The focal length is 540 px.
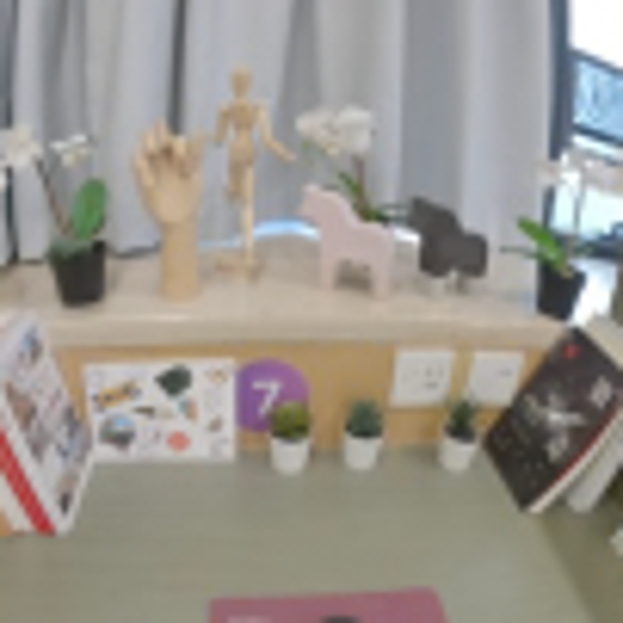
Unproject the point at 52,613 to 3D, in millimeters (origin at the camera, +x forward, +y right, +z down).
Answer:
(473, -284, 320)

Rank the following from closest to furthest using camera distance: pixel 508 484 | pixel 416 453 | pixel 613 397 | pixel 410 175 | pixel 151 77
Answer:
1. pixel 613 397
2. pixel 508 484
3. pixel 416 453
4. pixel 151 77
5. pixel 410 175

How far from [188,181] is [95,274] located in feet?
0.606

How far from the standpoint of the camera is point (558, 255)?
796 millimetres

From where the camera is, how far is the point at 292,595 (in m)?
0.538

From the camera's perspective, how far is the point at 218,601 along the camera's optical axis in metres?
0.519

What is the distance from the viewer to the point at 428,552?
614 mm

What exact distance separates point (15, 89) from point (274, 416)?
74.4 centimetres

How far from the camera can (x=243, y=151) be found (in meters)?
0.801

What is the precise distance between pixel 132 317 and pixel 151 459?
0.705ft

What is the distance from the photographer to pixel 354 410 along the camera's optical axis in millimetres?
750

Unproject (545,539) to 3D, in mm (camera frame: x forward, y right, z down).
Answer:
(644, 331, 291)

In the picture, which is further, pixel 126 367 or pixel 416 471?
pixel 416 471

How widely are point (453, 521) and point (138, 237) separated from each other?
0.723 meters

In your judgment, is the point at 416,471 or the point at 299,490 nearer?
the point at 299,490

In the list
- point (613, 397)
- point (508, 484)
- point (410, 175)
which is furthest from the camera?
point (410, 175)

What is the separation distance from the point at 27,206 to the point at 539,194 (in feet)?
3.345

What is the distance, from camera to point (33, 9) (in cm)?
76.8

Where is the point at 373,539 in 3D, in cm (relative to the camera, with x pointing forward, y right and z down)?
(63.0, 8.2, 28.0)

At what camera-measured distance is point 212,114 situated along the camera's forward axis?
94.9 centimetres

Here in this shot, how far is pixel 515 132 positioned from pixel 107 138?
0.814m

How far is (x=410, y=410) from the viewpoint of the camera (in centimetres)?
80.0

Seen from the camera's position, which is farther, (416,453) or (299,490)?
(416,453)
